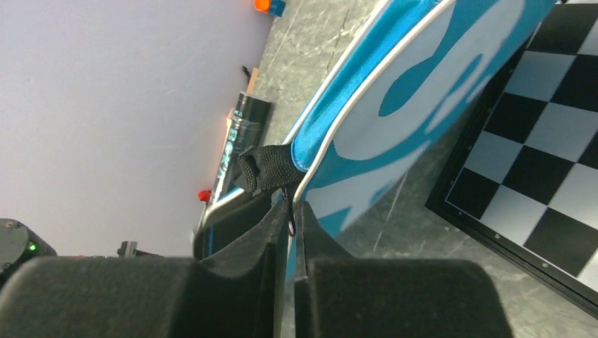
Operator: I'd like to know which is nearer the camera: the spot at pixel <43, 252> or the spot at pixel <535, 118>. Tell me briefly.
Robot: The spot at pixel <535, 118> is closer to the camera.
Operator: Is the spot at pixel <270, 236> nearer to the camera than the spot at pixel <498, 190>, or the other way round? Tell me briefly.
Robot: The spot at pixel <270, 236> is nearer.
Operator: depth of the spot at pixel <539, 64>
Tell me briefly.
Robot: Somewhere near 24.0 centimetres.
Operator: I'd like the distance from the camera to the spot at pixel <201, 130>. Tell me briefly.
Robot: Its depth is about 76.7 centimetres.
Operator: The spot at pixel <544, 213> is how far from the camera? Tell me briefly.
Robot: Close to 22.3 centimetres.
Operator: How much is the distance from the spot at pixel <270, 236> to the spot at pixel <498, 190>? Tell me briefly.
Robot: That's roughly 23.1 centimetres.
